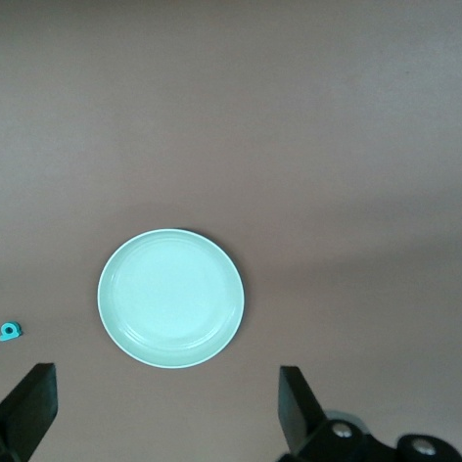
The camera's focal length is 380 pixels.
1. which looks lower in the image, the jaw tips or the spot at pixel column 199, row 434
the spot at pixel column 199, row 434
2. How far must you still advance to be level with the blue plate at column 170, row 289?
roughly 14.3 in
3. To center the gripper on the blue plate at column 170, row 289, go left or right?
left
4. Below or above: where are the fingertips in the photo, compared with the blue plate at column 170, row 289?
below
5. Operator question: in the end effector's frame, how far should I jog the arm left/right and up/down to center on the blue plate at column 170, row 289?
left 0.8 in, down 2.2 in
